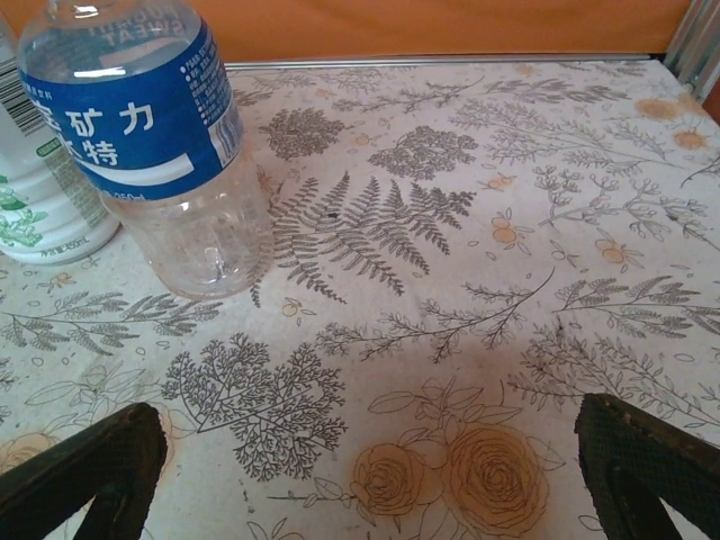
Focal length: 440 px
Range to the white bottle at (34, 191) in cm? 20.1 cm
Is point (44, 168) in excess of 40 cm from the lens? Yes or no? no
point (372, 96) or point (149, 161) nearer to camera point (149, 161)
What distance separates point (77, 360) from the camera in cm? 20.1 cm
Is point (160, 410) further back in the scene than point (550, 79)? Yes or no? no
Point (637, 425) is how far from the white bottle at (34, 191) in cm? 24.5 cm
